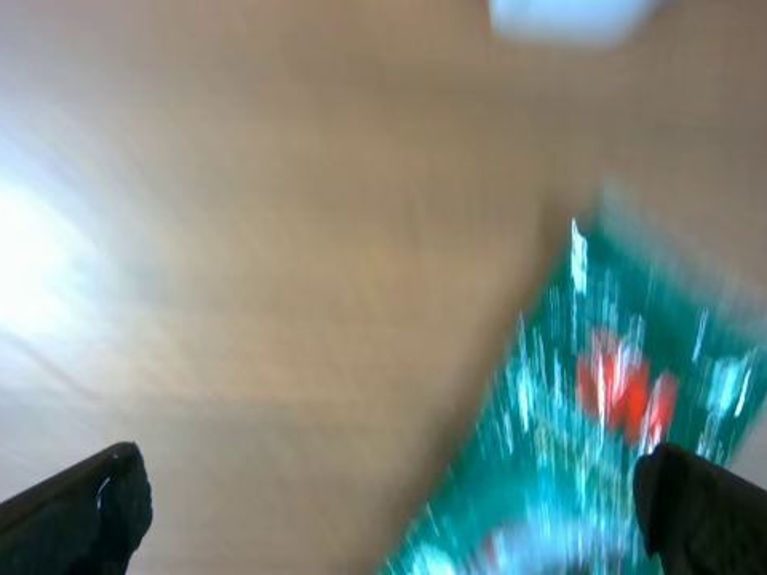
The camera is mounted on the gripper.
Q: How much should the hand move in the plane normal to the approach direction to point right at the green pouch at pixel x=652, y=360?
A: right: 0.124 m / down: 0.071 m
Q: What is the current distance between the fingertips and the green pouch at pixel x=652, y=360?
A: 0.201 m
